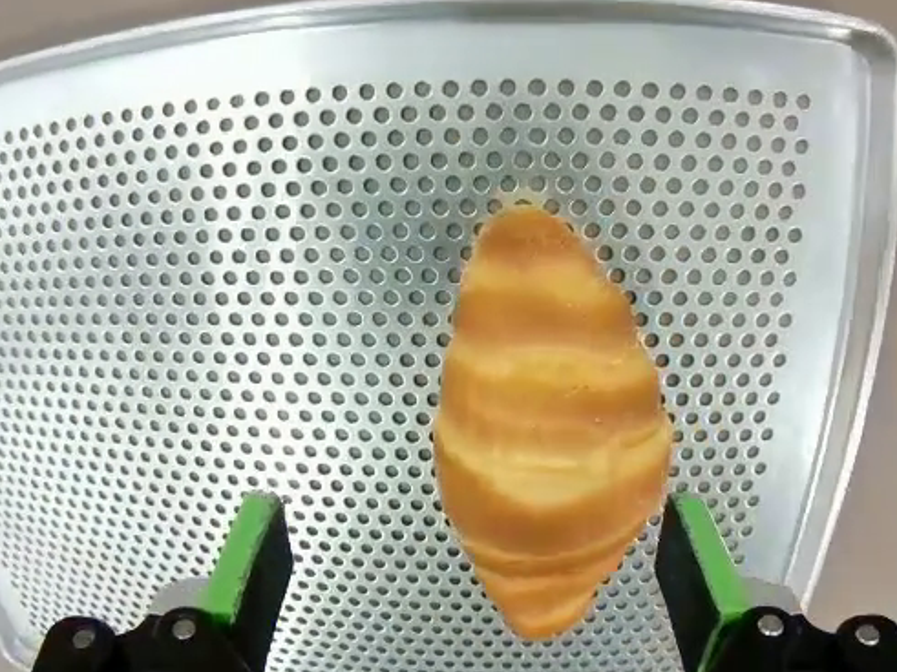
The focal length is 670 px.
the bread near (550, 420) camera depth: 6.6 inches
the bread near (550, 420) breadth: 2.6 inches
